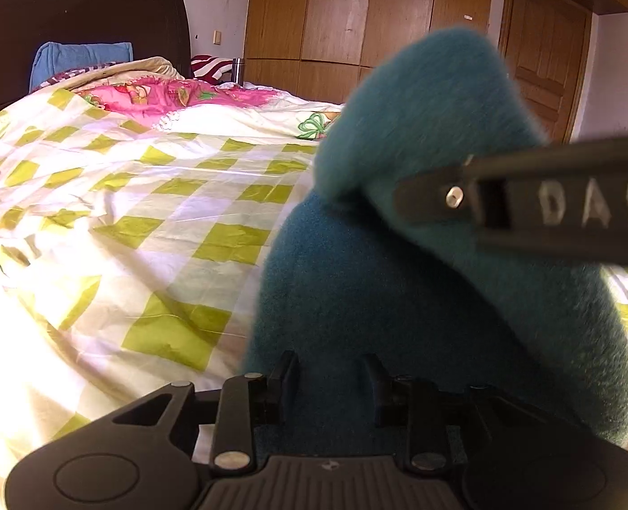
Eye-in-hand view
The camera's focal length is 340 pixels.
distance from camera to the spot at pixel [399, 393]? Roughly is fine. Answer: 9 cm
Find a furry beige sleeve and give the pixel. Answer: not in frame
Point to a quilt, then give the depth in centimetres. Answer: [147, 206], 33 cm
